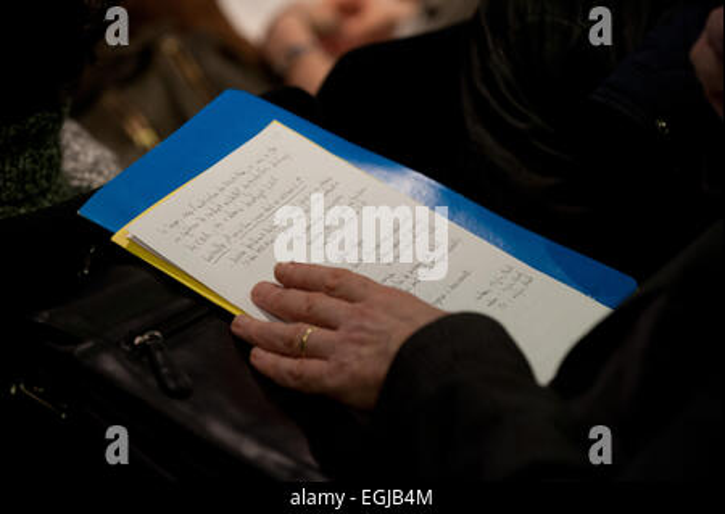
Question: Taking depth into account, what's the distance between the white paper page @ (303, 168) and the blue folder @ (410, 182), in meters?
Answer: 0.07

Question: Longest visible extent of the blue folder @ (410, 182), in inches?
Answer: 12

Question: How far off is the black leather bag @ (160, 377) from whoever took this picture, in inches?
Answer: 20

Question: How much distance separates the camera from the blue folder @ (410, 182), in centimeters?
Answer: 61

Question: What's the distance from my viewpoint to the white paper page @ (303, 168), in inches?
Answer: 24

